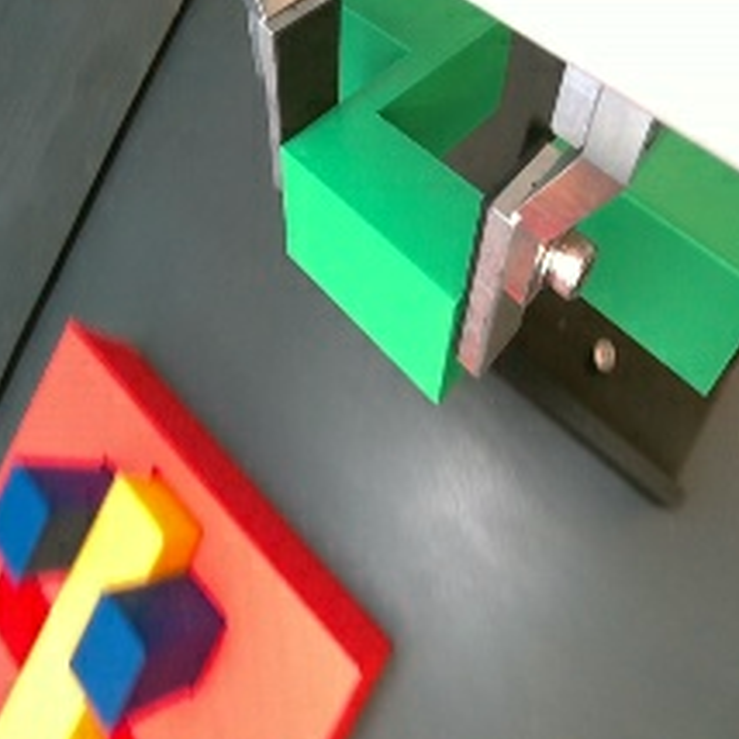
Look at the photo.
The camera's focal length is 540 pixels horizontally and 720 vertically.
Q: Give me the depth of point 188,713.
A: I'd say 262 mm.
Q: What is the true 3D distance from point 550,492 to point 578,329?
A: Around 62 mm.
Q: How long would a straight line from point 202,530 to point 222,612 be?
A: approx 32 mm
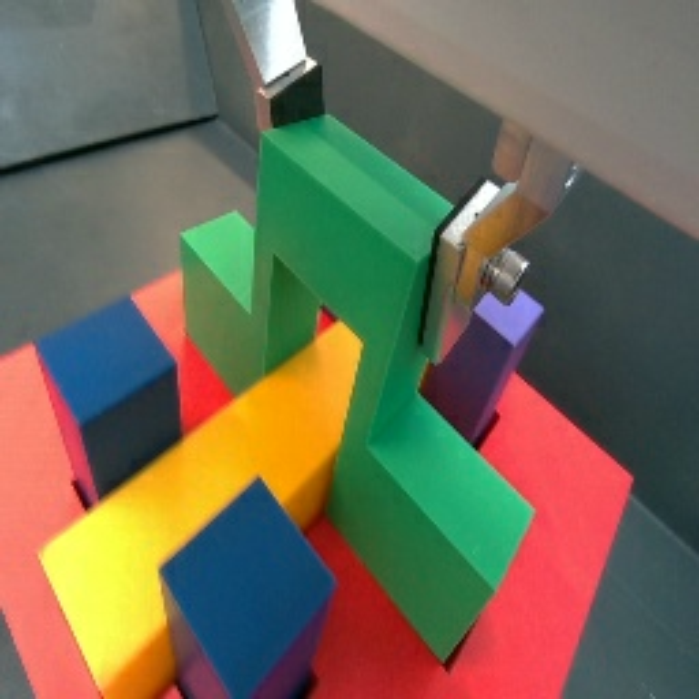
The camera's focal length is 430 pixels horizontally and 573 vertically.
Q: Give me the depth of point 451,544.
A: I'd say 128 mm.
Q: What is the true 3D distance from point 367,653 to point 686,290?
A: Around 241 mm.
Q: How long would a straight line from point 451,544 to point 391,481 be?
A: approx 24 mm
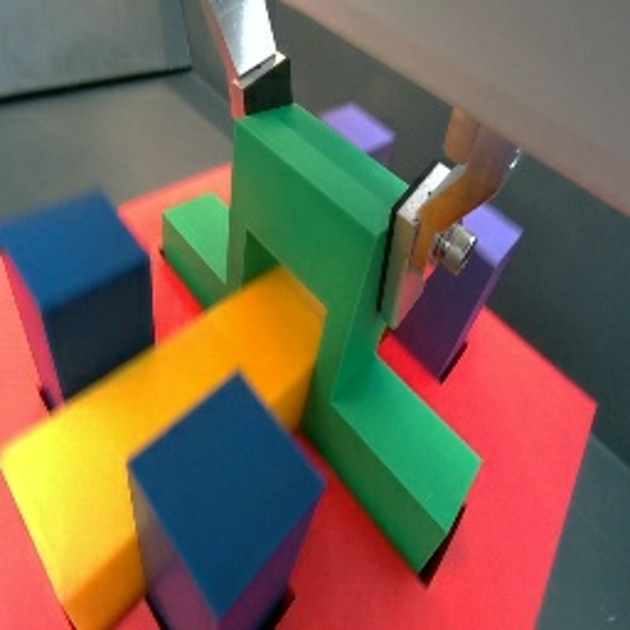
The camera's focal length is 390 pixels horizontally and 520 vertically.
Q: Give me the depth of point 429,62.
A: I'd say 66 mm.
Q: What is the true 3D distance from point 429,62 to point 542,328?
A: Around 257 mm.
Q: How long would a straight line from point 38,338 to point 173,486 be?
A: approx 62 mm
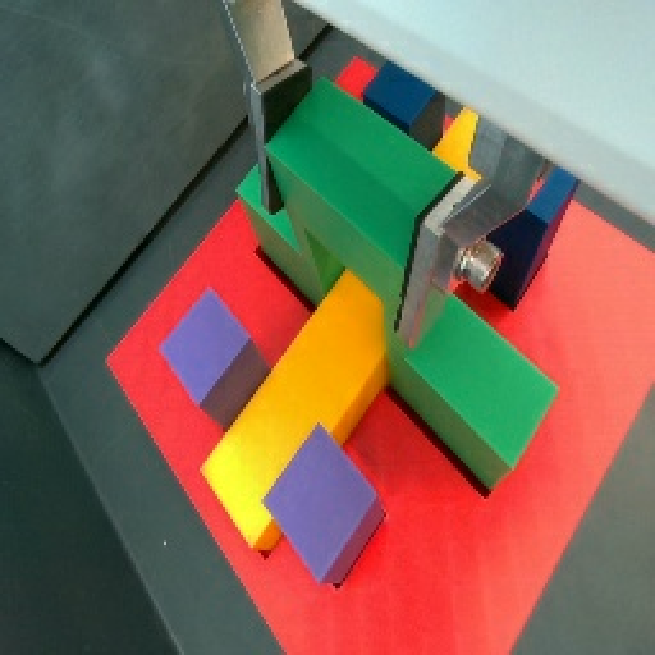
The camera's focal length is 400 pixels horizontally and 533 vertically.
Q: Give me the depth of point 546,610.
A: I'd say 208 mm.
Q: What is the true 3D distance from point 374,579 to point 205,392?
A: Around 98 mm.
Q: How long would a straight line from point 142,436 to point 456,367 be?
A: approx 219 mm
